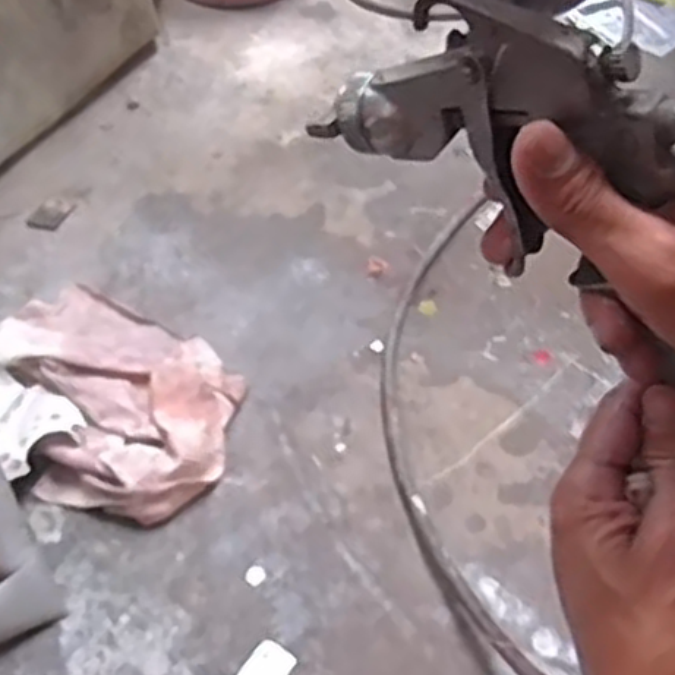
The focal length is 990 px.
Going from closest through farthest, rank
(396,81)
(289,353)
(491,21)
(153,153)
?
(491,21) → (396,81) → (289,353) → (153,153)

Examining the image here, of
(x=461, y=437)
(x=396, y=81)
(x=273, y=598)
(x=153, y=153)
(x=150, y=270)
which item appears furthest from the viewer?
(x=153, y=153)

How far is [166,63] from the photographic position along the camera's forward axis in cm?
142.1

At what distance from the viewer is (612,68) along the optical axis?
27.9cm

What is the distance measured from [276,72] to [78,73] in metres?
0.267

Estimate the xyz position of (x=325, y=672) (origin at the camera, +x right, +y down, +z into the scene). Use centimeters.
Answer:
(-0.8, 25.2, 75.9)

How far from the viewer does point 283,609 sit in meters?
0.798

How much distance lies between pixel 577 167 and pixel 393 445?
623mm

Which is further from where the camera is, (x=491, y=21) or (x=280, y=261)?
(x=280, y=261)

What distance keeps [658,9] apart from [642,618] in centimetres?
132.5

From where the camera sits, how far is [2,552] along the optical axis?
77.5 centimetres

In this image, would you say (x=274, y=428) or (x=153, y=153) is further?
(x=153, y=153)

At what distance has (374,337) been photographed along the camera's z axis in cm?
100.1

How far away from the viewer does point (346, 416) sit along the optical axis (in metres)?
0.927

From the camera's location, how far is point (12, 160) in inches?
50.19

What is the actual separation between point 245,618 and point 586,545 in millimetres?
494

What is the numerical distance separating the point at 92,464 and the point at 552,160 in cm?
66.5

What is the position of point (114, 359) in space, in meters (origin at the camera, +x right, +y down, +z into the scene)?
(-0.213, 0.020, 0.968)

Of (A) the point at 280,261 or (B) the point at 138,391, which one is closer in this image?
(B) the point at 138,391

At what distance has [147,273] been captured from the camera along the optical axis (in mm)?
1100

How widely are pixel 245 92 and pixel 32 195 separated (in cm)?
32.0

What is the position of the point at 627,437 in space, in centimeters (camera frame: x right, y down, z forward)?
(10.9, 3.7, 36.5)

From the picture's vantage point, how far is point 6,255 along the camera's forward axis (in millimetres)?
1126
